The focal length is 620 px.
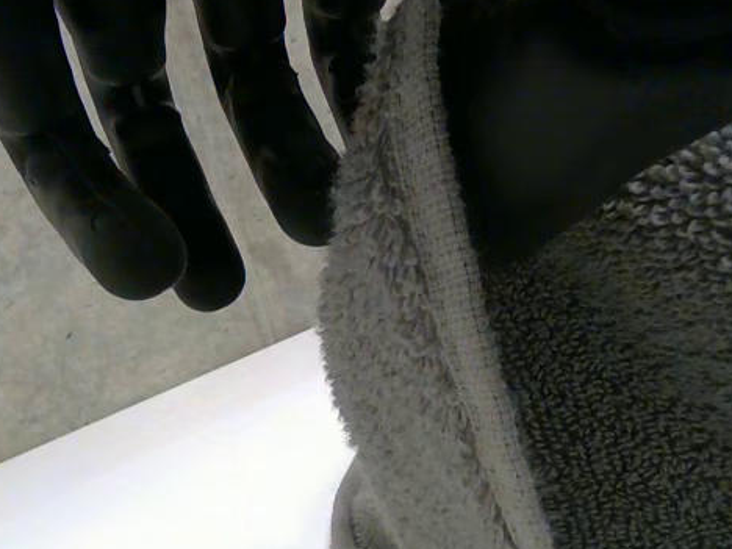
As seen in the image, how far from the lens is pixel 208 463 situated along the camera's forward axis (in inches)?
18.14

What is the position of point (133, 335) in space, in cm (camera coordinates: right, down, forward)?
(-26.0, 6.8, 66.7)

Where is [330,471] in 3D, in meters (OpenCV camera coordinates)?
(-0.023, 0.130, 0.399)

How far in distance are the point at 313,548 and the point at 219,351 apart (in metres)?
0.42

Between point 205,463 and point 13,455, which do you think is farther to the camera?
point 13,455

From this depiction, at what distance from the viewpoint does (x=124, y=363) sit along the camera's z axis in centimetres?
66.4

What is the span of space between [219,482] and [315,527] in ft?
0.38

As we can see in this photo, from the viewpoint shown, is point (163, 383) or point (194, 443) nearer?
point (194, 443)

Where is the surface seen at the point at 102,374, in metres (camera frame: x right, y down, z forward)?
(-0.292, 0.111, 0.653)

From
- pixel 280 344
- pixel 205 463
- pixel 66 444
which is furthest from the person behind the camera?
pixel 280 344

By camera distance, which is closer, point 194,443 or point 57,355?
point 194,443

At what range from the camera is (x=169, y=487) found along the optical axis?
1.444 ft

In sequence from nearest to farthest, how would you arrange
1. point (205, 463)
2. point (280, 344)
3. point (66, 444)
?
point (205, 463), point (66, 444), point (280, 344)

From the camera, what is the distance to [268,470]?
16.72 inches

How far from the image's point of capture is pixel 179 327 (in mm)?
689

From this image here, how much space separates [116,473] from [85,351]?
0.645 ft

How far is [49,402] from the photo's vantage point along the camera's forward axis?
0.63 meters

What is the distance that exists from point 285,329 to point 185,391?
0.15 metres

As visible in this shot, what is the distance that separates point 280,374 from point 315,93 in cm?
34.7

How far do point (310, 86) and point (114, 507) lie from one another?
52.1 cm

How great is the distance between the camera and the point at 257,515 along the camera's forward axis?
37.1 centimetres

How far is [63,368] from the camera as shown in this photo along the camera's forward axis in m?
0.64

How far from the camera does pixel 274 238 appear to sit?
0.74 metres
